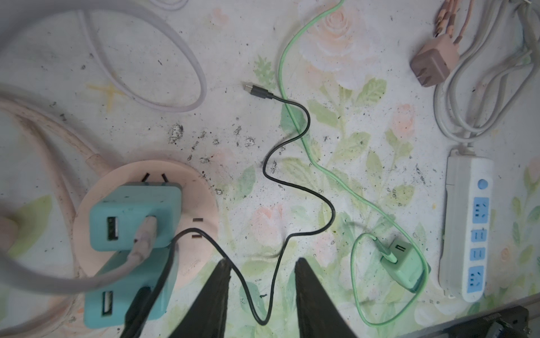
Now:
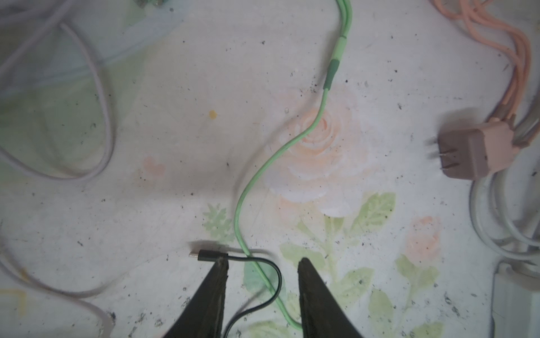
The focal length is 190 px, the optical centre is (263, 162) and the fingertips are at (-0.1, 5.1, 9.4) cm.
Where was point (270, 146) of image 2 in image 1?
[304, 23]
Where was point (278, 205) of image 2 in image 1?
[307, 69]
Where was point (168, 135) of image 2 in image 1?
out of view
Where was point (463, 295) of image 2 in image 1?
[428, 169]
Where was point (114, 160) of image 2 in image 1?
[191, 2]
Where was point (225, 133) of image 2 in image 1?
[274, 4]
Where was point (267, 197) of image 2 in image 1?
[301, 61]
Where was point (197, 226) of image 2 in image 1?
[249, 71]
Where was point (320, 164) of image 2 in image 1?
[338, 46]
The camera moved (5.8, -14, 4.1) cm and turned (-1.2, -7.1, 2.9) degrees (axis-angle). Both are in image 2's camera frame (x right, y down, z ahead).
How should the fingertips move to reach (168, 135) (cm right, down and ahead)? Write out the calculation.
Match in image 1: out of view, so can't triangulate
Estimated depth: about 14.7 cm
Right of the camera: about -7.3 cm
Down from the camera: about -1.9 cm
Offset = (right, down, depth) - fingertips = (-7.3, -1.9, 14.7) - (-0.1, 5.1, 9.4) = (-7.2, -7.0, 5.3) cm
Between the fingers? no
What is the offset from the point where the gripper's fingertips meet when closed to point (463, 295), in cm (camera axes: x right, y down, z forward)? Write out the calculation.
Match in image 1: (428, 169)
Lens distortion: small
Without the rotation = (428, 169) rotated by (1.2, 7.1, -2.9) degrees = (475, 156)
Shift in y = 156 - 295 = -139 px
Pixels from centre = 156 - 162 = -6 px
Depth = (focal length * move down - pixels from centre * move ahead) / shift = (190 * (-14) - (-6) * 4.1) / (-139) = (-2660 - (-24.6)) / (-139) = -2635.4 / (-139) = 19.0 cm
Right of the camera: about 20.1 cm
Down from the camera: about 12.5 cm
Offset = (right, down, depth) - fingertips = (20.1, 12.5, 19.0) - (-0.1, 5.1, 9.4) = (20.2, 7.4, 9.6) cm
Between the fingers? no
